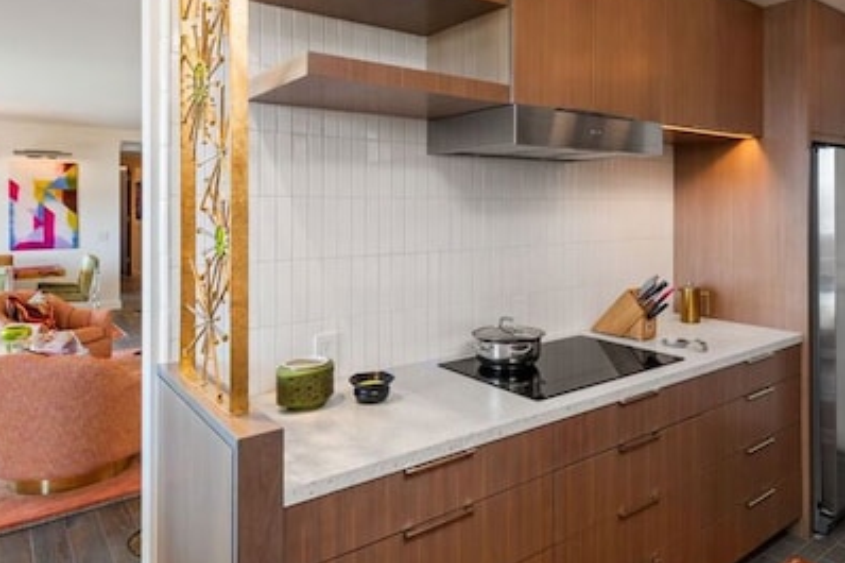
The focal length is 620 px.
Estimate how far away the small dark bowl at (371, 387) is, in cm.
177.1
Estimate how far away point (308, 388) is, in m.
1.684
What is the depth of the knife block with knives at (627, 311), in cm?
271.7
